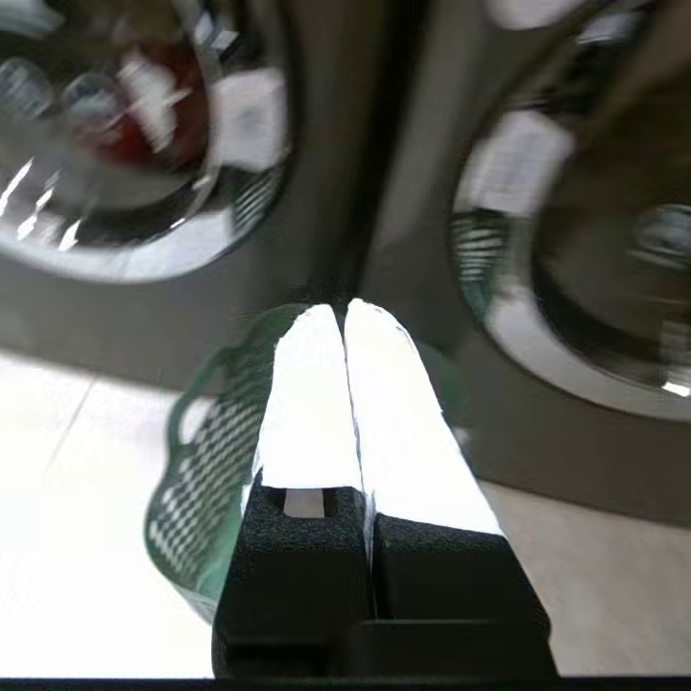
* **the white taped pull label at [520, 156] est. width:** 7.1 cm
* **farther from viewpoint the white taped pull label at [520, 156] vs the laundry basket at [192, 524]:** the laundry basket
